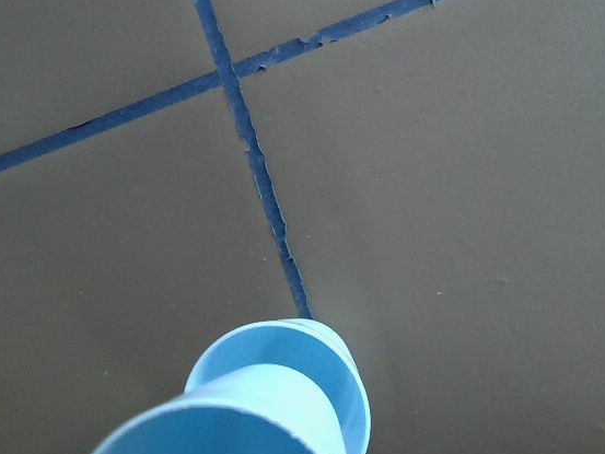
Please report the distance between the lens and the spot at (463, 85). Use cm.
Answer:
28.2
Please report the distance between the lens and the spot at (450, 349). Use cm.
Answer:
27.7
Please report the distance between the lens and the spot at (520, 144). Use cm.
Answer:
27.7
Please report the distance between the lens and the spot at (593, 49). Use cm.
Answer:
27.4
Please report the distance between the lens and the spot at (502, 173). Use cm.
Answer:
27.8
Please report the distance between the lens and the spot at (280, 49). Use cm.
Answer:
29.6
